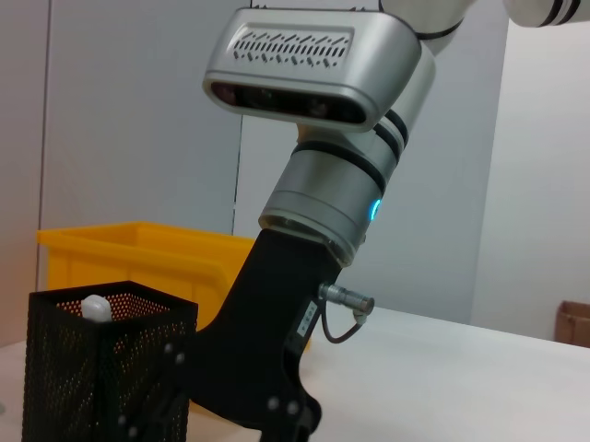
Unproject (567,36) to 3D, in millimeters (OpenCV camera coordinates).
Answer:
(1216, -820, 2473)

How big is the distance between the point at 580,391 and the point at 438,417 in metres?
0.189

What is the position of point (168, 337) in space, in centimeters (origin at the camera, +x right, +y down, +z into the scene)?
(-7.0, 6.7, 32.9)

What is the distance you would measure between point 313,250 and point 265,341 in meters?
0.047

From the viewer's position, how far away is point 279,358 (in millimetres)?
238

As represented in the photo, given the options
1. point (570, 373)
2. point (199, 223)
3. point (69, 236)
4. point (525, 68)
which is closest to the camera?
point (69, 236)

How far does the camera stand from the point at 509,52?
8.294 feet

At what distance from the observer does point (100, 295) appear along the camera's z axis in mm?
372

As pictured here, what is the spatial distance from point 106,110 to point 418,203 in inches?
19.56

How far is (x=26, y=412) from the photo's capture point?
1.109 feet

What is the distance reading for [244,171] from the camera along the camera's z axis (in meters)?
0.931

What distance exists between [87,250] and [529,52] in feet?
8.227

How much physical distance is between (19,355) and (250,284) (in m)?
0.366

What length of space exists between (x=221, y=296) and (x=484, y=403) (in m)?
0.270

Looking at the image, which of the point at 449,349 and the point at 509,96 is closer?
the point at 449,349

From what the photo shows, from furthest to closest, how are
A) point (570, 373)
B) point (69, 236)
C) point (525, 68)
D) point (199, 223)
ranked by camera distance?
1. point (525, 68)
2. point (199, 223)
3. point (570, 373)
4. point (69, 236)

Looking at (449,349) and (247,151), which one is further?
(247,151)

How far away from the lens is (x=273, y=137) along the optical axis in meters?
0.920

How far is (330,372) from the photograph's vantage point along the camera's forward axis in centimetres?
55.4

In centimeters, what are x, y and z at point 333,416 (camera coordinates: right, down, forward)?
(3.6, 15.8, 46.0)

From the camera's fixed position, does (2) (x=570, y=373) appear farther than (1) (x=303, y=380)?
Yes

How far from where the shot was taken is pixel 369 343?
25.75 inches

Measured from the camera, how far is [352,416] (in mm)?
463
